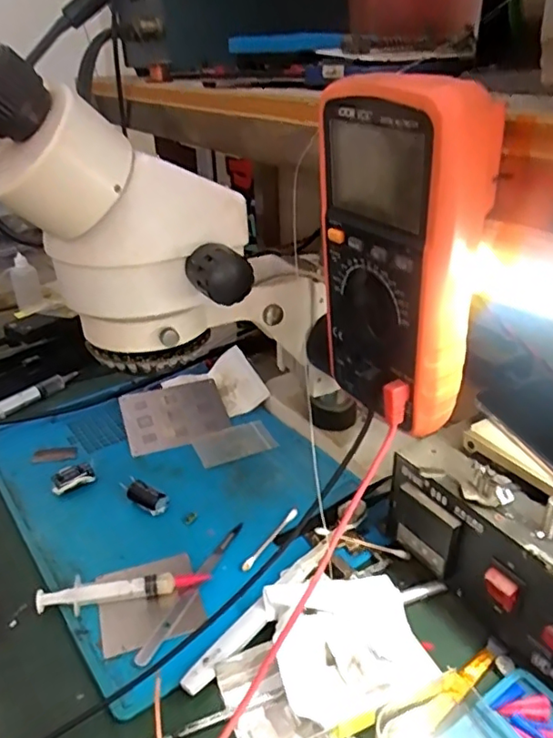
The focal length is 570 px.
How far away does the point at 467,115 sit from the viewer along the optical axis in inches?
9.11

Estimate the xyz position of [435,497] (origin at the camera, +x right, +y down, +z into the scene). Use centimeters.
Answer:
(10.2, 8.3, 36.6)

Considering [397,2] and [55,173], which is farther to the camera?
[397,2]

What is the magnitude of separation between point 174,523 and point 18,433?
216mm

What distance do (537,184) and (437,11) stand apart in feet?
1.114

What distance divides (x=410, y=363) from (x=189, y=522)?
23.9cm

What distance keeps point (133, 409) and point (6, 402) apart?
0.136m

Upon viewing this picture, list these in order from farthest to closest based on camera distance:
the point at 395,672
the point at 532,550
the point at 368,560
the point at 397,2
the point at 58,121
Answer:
the point at 397,2 → the point at 368,560 → the point at 395,672 → the point at 532,550 → the point at 58,121

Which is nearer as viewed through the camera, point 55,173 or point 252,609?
point 55,173

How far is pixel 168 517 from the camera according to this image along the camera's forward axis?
45.6 cm

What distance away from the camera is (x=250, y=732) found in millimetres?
311

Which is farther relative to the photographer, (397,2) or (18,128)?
(397,2)

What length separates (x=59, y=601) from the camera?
377 millimetres

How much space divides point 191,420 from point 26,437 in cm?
16.1

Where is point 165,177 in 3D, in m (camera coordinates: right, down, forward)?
(-0.061, -0.105, 0.315)

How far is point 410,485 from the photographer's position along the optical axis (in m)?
0.378

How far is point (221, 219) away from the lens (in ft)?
1.125

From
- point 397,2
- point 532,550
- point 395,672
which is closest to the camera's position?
point 532,550

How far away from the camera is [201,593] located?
389mm

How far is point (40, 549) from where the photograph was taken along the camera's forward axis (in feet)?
1.394

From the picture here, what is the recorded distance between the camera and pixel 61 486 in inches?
18.80

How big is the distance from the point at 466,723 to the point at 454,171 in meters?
0.287

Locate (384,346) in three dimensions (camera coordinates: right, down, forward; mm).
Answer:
(59, -12, 313)
